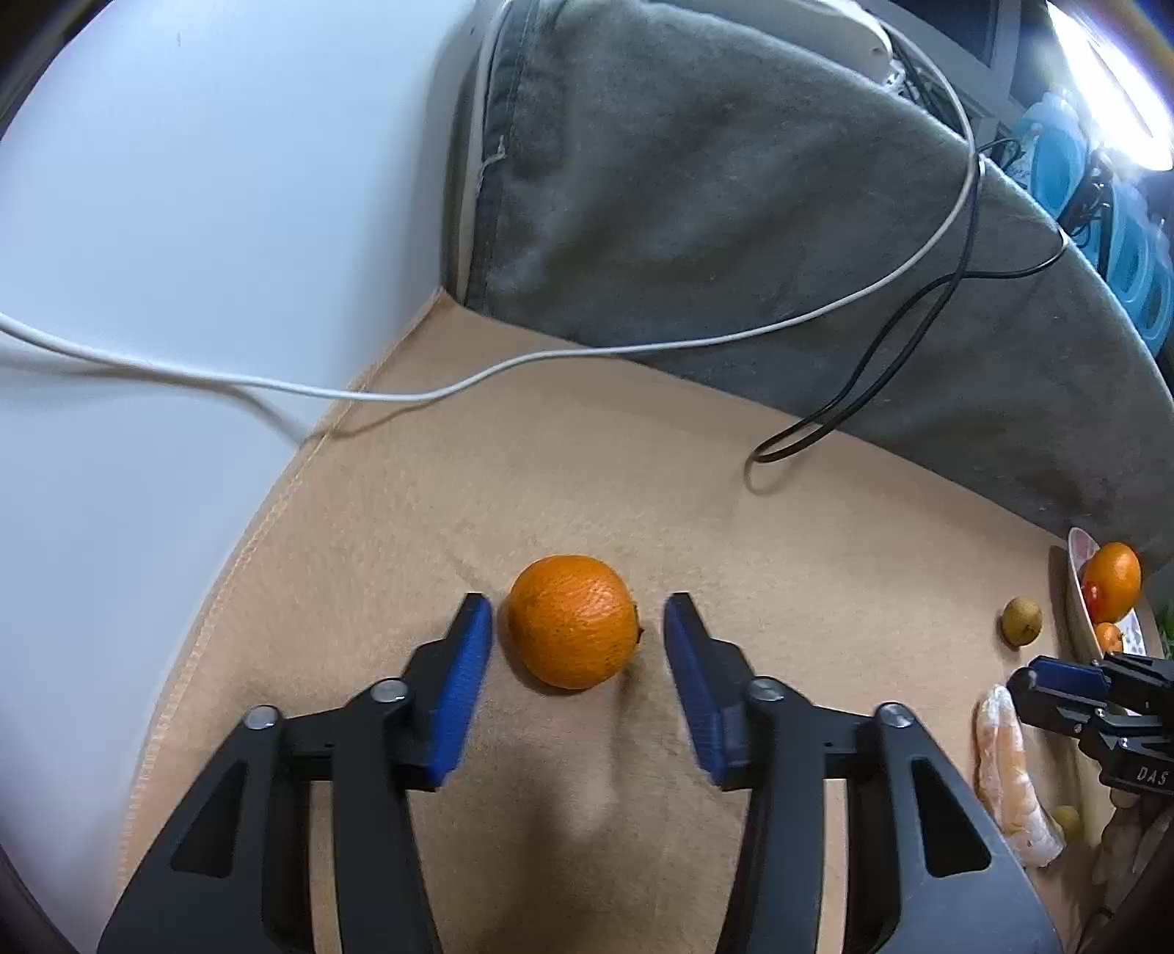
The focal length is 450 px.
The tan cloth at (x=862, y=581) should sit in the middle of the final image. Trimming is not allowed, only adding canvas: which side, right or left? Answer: right
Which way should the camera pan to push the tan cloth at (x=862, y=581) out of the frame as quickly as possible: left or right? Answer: left
